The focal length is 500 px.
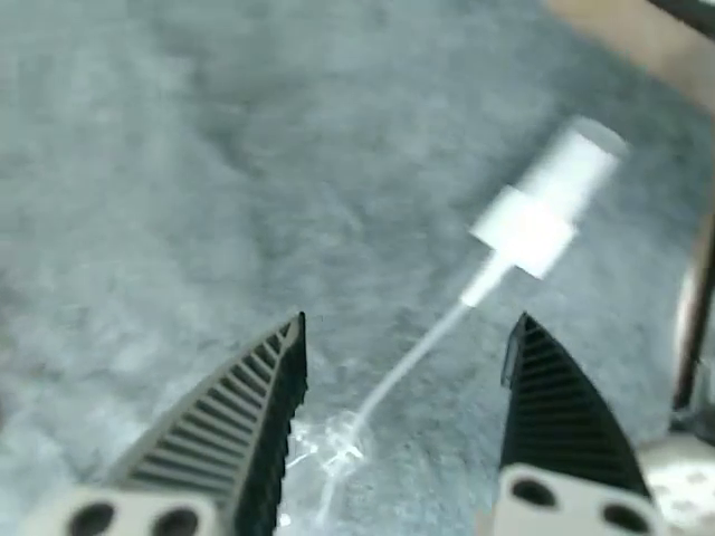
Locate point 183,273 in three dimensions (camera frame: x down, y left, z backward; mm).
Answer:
(0, 58, -171)

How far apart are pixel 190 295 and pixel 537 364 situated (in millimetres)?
117

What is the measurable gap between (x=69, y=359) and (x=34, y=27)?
0.372 ft

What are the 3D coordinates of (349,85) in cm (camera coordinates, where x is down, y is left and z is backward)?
(-5.4, 0.2, -14.7)

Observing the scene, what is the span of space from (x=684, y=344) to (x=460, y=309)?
0.214 ft

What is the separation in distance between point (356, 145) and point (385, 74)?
0.84 inches

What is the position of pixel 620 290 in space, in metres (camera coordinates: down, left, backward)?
(0.006, -0.078, -0.149)

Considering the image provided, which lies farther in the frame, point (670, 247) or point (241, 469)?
point (670, 247)

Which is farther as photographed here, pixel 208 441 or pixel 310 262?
pixel 310 262

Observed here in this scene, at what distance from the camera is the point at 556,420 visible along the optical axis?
0.292 feet

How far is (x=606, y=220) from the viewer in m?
0.145

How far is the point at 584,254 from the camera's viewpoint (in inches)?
5.82

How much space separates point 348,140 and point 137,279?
0.087 meters

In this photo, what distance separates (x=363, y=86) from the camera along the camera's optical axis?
14.6 cm

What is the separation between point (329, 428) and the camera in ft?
0.583

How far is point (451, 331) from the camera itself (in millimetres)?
161

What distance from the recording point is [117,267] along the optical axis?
0.174 metres

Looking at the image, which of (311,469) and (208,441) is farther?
(311,469)

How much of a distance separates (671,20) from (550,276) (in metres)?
0.074

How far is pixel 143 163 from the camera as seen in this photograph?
0.535 ft

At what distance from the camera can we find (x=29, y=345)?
7.44 inches
